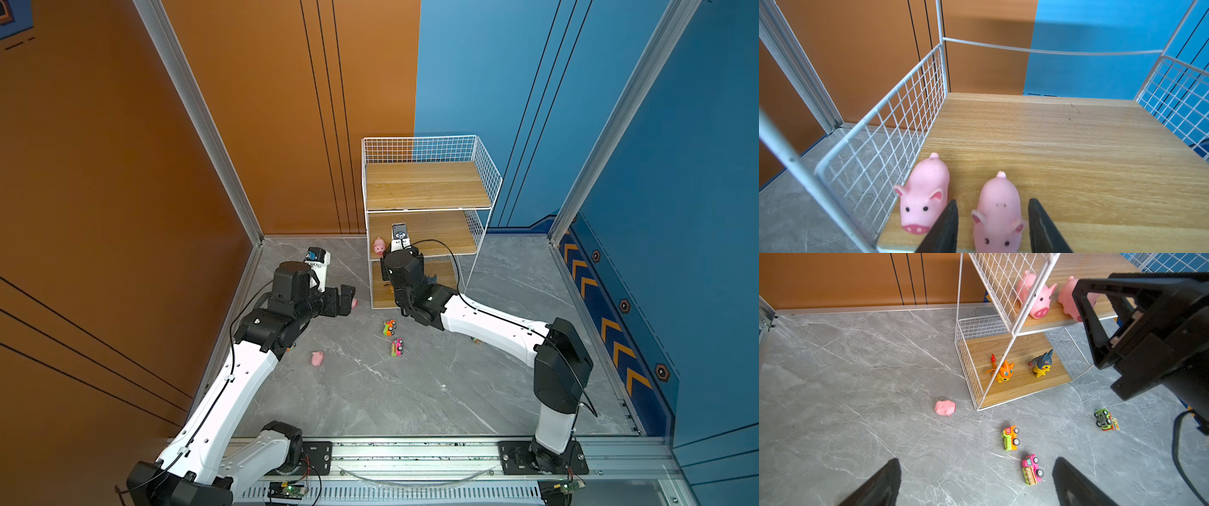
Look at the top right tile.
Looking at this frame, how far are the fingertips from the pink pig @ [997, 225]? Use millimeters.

About 12 mm from the pink pig @ [997, 225].

